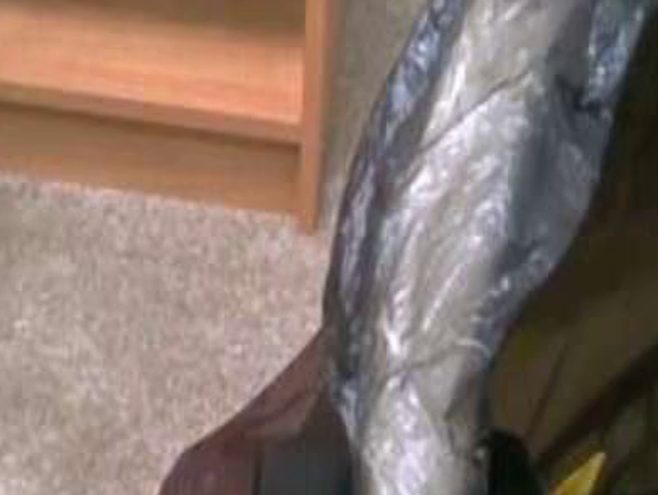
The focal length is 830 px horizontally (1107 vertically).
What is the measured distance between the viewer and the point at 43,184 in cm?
61.3

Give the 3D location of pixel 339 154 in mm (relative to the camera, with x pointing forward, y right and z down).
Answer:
(673, 8, -53)

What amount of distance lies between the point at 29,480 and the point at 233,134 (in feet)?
0.74

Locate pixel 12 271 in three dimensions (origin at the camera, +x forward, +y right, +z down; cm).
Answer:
(55.5, -21.3, 1.2)

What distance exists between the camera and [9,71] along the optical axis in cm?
58.7

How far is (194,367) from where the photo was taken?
521 millimetres

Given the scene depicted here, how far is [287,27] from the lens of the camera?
0.65 m

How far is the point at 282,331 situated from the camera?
0.55m

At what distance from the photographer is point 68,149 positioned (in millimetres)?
609

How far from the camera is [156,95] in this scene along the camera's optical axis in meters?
0.58

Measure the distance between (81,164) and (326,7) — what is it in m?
0.21

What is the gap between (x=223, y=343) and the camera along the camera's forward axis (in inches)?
21.10

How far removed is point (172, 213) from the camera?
0.61m

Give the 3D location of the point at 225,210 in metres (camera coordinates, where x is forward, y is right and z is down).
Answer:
(0.615, -0.076, -0.019)

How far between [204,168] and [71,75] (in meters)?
0.10
